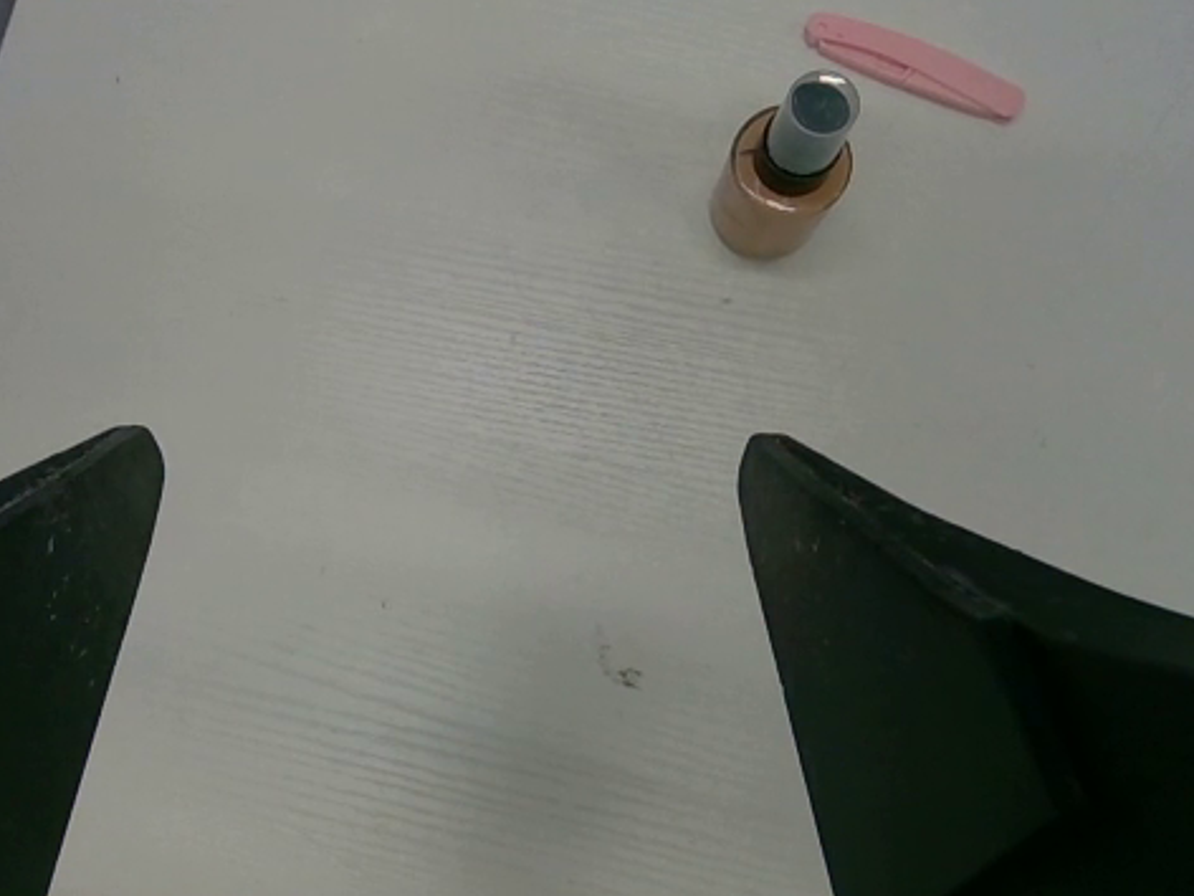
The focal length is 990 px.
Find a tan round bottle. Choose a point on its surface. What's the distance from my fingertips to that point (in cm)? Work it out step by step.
Where the fingertips would meet: at (447, 452), depth ≈ 14.9 cm
Tan round bottle: at (790, 163), depth ≈ 27.3 cm
Forward = object depth − fingertip depth = 27.3 − 14.9 = 12.4 cm
Right of the fingertips ≈ 9.0 cm
Down from the fingertips ≈ -6.6 cm
Distance = √(forward² + right² + down²) = √(12.4² + 9.0² + (-6.6)²) = 16.7 cm
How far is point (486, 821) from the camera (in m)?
0.318
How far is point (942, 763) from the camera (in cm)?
8.5
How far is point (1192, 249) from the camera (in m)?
0.328
